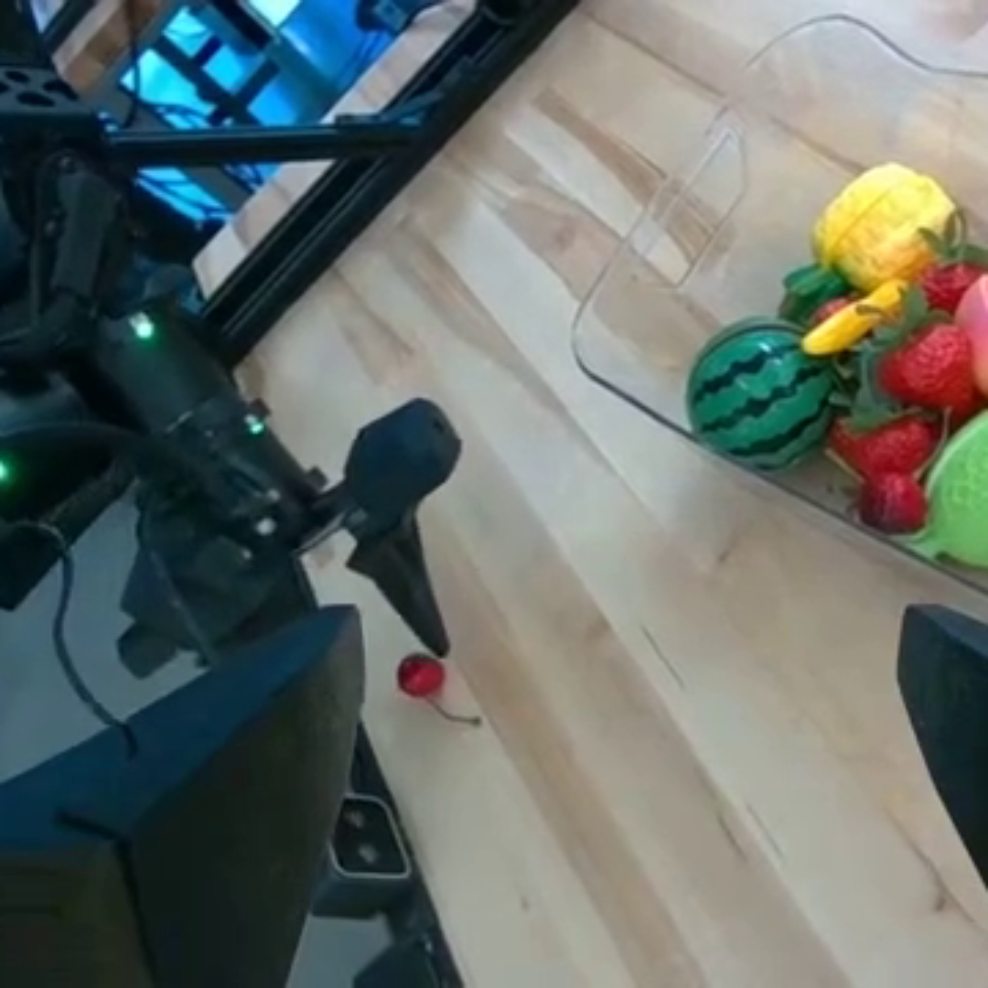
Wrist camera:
1. Is the striped melon closer to the image's left edge than to its right edge?
No
2. Should a rope on the striped melon be pulled rightwards to centre it in the frame?
No
